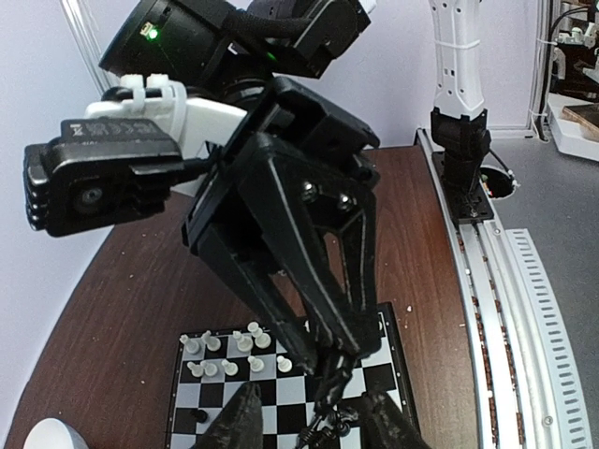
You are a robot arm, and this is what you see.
> Which way to the small square black-and-white checkered board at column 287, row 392 from the tool tip, left or right?
Left.
> What's the remaining forward stroke to the small square black-and-white checkered board?
14.7 cm.
